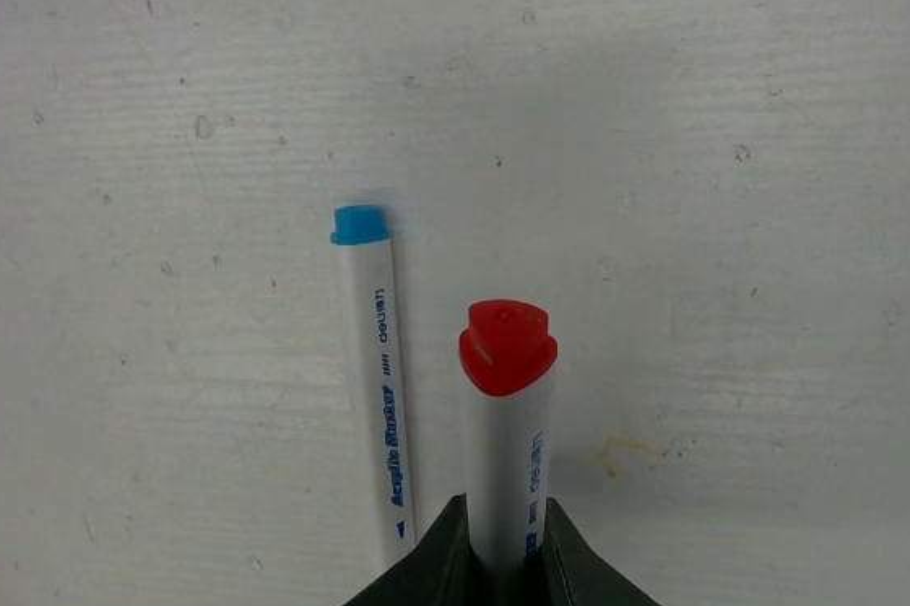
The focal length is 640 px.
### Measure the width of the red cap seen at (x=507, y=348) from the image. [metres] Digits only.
0.013

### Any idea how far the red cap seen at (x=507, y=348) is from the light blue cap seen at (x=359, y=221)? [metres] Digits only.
0.065

